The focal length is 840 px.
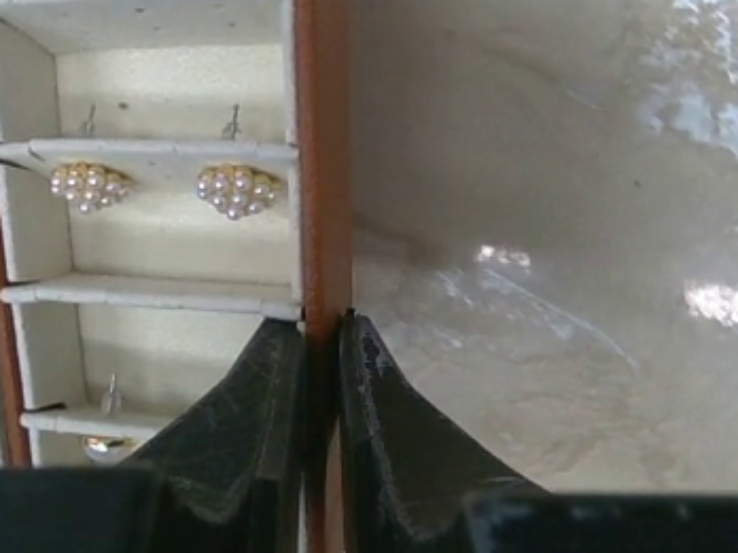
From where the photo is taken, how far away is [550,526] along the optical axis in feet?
0.109

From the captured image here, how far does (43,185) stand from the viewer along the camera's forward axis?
15.1 centimetres

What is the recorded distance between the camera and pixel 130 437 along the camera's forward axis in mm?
157

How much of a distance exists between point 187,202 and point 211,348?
0.028 meters

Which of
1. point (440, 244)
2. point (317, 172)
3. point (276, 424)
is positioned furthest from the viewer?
point (440, 244)

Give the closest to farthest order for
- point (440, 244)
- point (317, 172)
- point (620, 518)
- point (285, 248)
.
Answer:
point (620, 518) → point (317, 172) → point (285, 248) → point (440, 244)

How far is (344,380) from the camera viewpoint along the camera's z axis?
4.34 inches

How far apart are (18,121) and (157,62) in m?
0.027

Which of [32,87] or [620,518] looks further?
[32,87]

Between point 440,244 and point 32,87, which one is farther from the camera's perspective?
point 440,244

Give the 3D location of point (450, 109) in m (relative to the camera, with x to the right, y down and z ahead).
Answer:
(0.022, -0.046, 0.227)

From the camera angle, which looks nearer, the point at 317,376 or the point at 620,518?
the point at 620,518

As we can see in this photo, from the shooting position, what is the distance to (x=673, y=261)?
225 mm

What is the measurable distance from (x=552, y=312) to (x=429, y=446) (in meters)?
0.156

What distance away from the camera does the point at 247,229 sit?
0.153m

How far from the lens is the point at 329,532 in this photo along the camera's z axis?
0.137m

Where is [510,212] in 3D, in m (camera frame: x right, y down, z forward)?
(0.039, -0.018, 0.232)

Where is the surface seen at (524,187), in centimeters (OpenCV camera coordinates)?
(4.2, -2.4, 22.9)

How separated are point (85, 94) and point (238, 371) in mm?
71

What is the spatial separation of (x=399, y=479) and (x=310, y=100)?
0.067 metres

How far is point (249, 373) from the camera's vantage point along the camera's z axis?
11.1 cm

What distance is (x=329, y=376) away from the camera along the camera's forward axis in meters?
0.137

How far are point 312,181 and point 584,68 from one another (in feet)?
0.376
